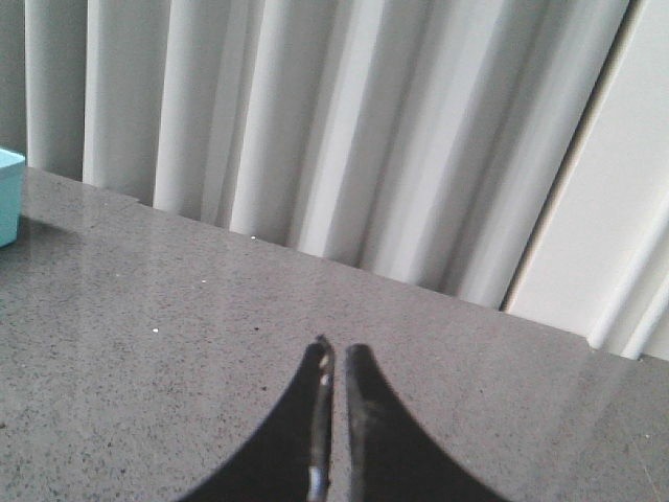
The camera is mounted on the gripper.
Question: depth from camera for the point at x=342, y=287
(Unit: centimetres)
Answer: 68.2 cm.

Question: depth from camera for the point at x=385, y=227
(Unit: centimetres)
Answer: 73.8 cm.

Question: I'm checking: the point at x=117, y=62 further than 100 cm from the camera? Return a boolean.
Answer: False

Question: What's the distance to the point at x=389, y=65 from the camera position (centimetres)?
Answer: 64.7 cm.

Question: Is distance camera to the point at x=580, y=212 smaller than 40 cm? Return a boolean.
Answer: False

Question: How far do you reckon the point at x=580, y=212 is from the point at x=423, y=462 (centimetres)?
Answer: 65.7 cm.

